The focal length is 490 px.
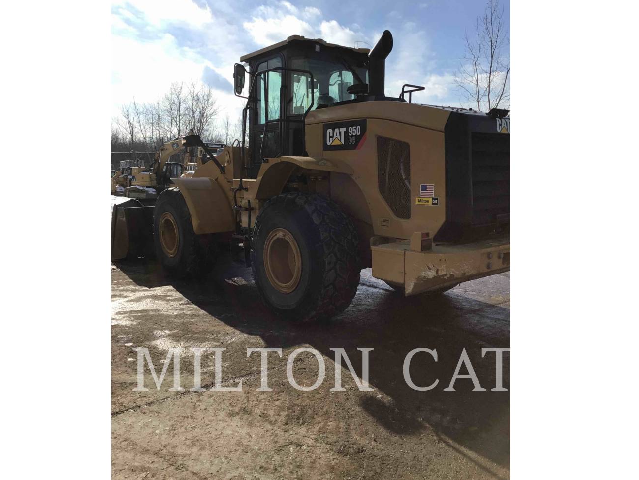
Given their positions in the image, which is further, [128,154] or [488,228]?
[128,154]

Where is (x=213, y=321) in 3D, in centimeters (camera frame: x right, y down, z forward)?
(-103, 78, 472)

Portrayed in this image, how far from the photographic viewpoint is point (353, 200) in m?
4.78

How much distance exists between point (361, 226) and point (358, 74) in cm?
200

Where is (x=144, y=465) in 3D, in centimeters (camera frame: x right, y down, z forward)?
(-87, 112, 242)

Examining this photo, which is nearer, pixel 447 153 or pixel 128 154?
pixel 447 153

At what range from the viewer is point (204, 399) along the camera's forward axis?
3079 mm

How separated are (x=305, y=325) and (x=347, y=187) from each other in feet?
4.58

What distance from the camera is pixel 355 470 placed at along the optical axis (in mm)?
2424

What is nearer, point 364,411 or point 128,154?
point 364,411

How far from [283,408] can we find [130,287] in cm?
381

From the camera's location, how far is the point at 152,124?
21526 millimetres

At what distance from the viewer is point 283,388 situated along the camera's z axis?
10.7 feet

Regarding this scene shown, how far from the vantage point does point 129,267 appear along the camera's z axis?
286 inches

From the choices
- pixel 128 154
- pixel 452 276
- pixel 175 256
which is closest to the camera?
pixel 452 276

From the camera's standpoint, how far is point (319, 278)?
13.9ft

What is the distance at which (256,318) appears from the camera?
482 centimetres

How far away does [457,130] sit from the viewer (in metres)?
3.87

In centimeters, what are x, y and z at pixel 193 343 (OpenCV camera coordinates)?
(-105, 86, 407)

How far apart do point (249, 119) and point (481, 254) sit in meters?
3.42

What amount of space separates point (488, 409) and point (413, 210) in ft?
5.58

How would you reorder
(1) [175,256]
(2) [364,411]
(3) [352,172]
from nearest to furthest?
(2) [364,411], (3) [352,172], (1) [175,256]

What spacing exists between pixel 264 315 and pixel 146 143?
847 inches
